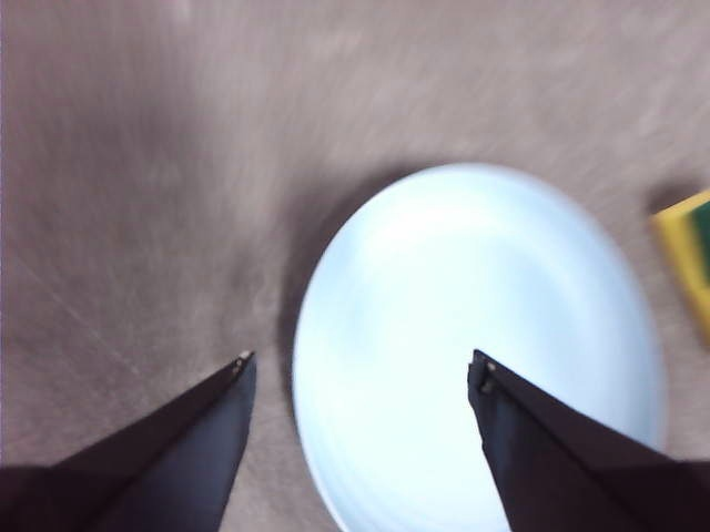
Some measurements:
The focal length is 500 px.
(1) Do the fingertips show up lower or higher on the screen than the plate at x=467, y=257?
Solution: Lower.
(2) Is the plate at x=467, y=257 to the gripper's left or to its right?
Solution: Right.
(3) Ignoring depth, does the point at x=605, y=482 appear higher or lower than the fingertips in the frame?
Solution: Lower.
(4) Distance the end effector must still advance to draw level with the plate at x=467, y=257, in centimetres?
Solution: Roughly 14.5 centimetres.
